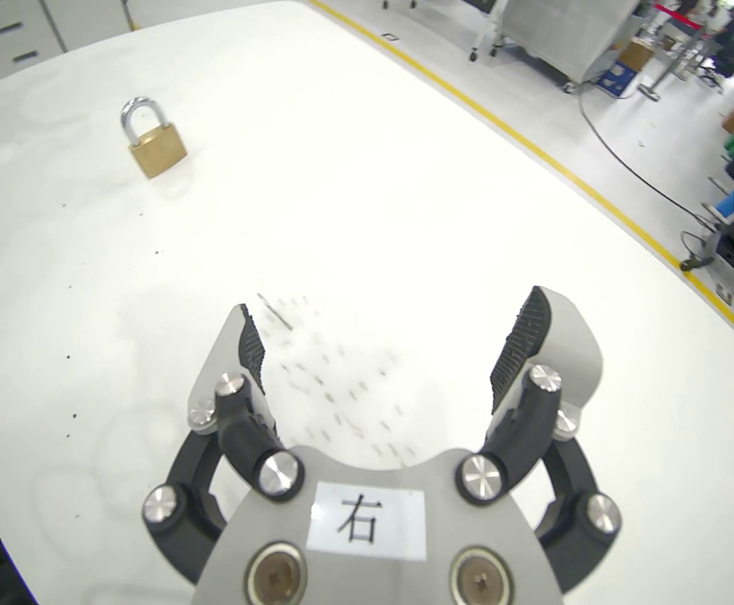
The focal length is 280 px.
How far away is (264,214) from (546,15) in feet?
10.761

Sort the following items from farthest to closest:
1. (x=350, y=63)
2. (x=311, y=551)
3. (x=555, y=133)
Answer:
(x=555, y=133) → (x=350, y=63) → (x=311, y=551)

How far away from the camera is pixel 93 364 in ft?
0.552

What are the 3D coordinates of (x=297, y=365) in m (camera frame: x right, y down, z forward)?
(-0.047, 0.053, 0.187)

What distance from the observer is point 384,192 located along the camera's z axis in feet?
0.906

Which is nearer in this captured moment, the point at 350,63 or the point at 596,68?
the point at 350,63

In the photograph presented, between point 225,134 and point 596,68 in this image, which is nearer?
point 225,134

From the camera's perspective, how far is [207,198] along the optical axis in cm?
24.0

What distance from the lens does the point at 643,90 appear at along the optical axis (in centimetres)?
282.6

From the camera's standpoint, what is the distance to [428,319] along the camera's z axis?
22.0 centimetres

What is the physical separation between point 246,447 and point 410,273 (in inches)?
7.52

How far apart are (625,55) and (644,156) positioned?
1.227 meters

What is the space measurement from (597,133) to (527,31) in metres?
1.123

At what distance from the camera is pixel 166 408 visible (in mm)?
164

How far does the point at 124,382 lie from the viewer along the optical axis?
0.166 metres

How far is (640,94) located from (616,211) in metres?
2.585

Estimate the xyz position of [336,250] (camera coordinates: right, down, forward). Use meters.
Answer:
(-0.026, -0.032, 0.235)

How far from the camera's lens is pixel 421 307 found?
0.733 ft

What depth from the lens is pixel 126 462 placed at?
0.483 ft

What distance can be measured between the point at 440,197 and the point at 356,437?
0.237m

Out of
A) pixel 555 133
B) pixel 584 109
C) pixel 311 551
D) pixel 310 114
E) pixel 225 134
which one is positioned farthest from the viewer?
pixel 584 109

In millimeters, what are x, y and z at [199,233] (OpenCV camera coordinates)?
(-138, -45, 223)

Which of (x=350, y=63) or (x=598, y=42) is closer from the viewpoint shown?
(x=350, y=63)
